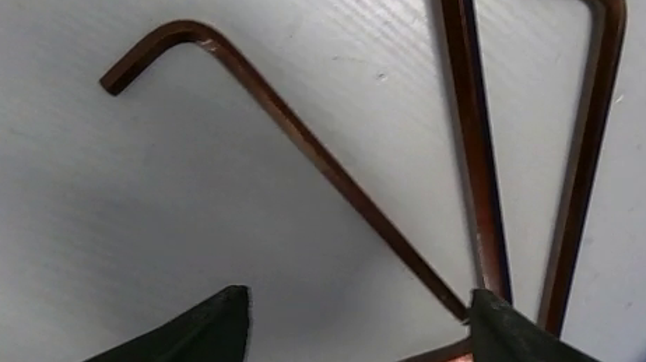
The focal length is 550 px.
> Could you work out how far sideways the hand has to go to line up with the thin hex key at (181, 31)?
4.9 centimeters left
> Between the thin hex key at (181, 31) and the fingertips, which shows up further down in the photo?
the fingertips
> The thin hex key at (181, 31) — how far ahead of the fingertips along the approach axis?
5.6 centimeters
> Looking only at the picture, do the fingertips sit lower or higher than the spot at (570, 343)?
higher
